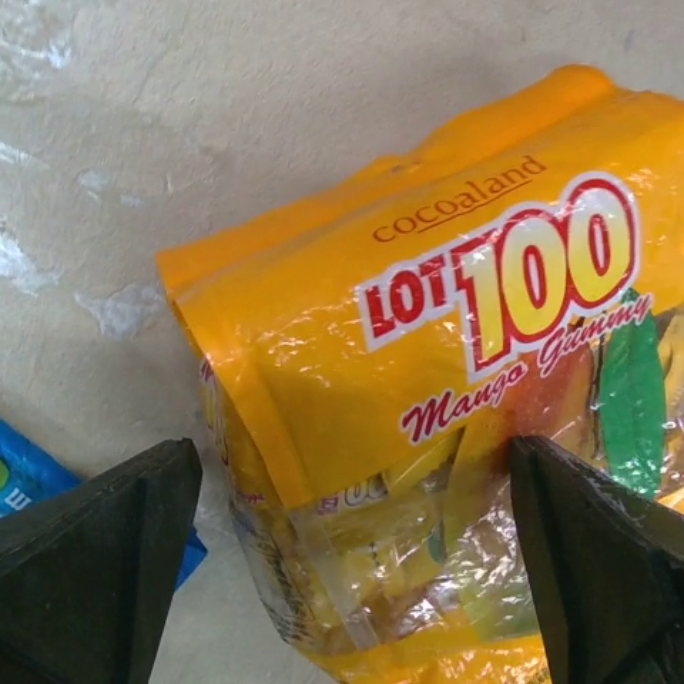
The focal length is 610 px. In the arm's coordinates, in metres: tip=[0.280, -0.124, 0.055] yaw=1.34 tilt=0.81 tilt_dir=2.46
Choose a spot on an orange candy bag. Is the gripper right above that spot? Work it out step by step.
Orange candy bag: at (472, 302)
Spot straight below the gripper: (354, 451)
Error right in the picture ~ 0.016 m
Error up in the picture ~ 0.037 m
Picture right, in the arm's axes = (cos(yaw), sin(yaw)) = (cos(1.34), sin(1.34)) = (0.229, 0.973)
Picture up, in the arm's axes = (-sin(yaw), cos(yaw)) = (-0.973, 0.229)
Move = error right * picture right + error up * picture up = 0.016 * (0.229, 0.973) + 0.037 * (-0.973, 0.229) = (-0.032, 0.024) m
Goal = tip + move = (0.280, -0.124) + (-0.032, 0.024) = (0.248, -0.100) m
Distance to move = sqrt((-0.032)**2 + 0.024**2) = 0.040 m
Lined up (within 0.02 m)? 0.040 >= 0.02, so no
